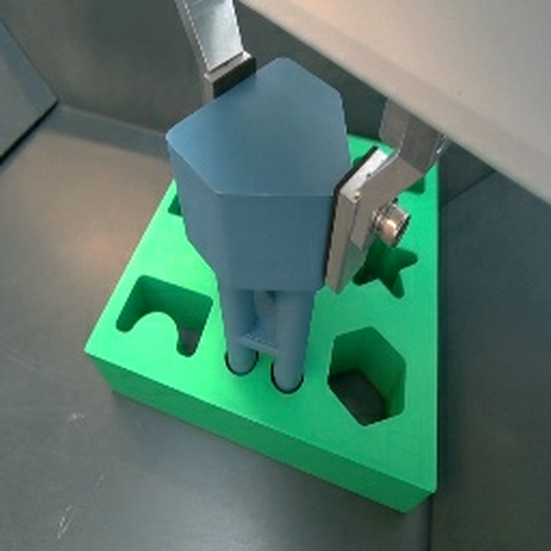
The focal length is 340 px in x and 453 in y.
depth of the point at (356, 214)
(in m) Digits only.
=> 0.116
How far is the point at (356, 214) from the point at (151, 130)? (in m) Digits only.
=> 0.376
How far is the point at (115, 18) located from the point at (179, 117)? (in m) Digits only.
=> 0.103
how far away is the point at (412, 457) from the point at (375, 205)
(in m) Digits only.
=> 0.137
